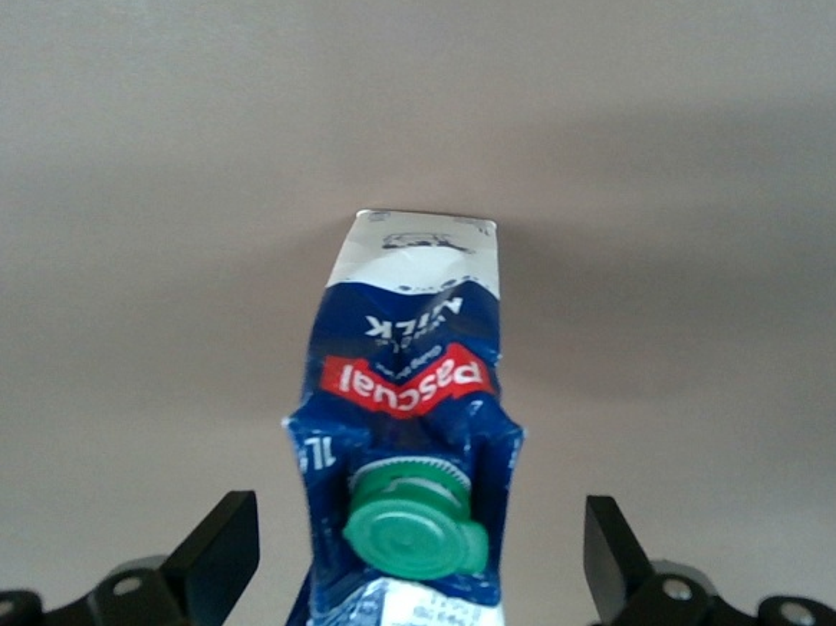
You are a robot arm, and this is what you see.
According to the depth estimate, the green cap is 0.130 m from the camera.
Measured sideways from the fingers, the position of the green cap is 0.002 m to the left.
